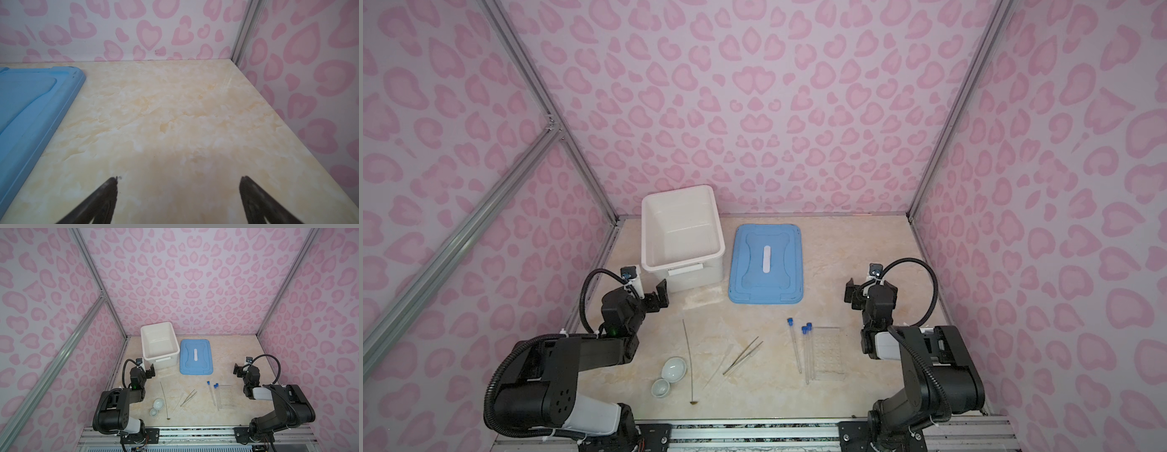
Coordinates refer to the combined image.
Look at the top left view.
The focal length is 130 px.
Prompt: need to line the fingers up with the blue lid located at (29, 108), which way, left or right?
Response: left

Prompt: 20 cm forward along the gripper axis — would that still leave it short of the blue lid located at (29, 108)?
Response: nope

